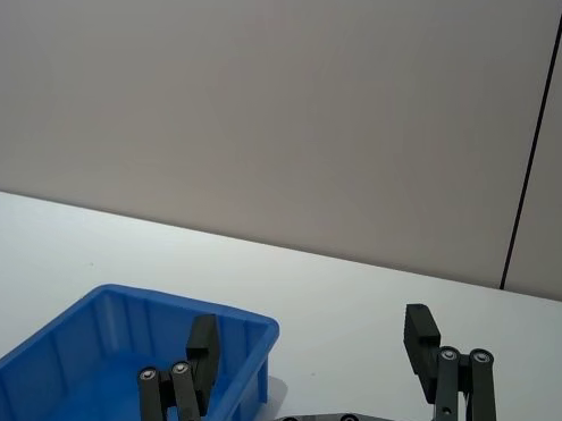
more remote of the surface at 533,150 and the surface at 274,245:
The surface at 274,245
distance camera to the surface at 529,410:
36.5 centimeters
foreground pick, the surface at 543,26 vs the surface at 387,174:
The surface at 543,26
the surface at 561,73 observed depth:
46.7 centimeters
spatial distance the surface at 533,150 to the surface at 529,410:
28.6 centimeters
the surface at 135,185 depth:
73.0 centimeters
